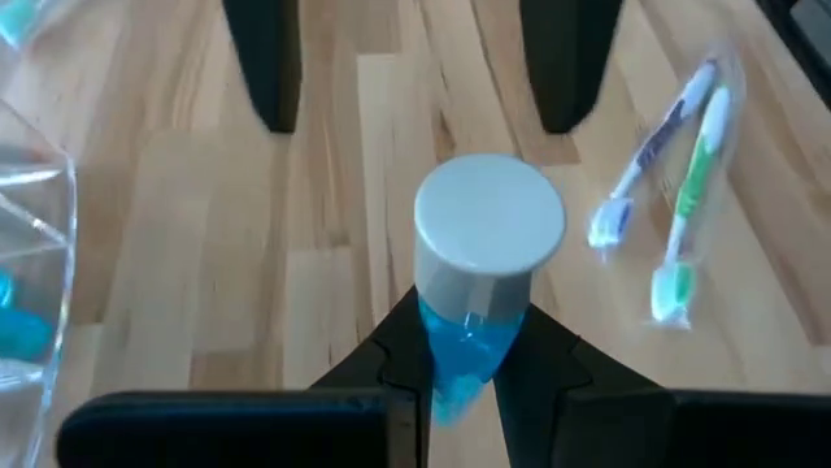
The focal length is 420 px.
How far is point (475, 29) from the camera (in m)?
0.308
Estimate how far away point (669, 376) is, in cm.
20.2
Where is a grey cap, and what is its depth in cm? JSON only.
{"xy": [483, 260], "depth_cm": 5.8}
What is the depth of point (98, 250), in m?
0.221
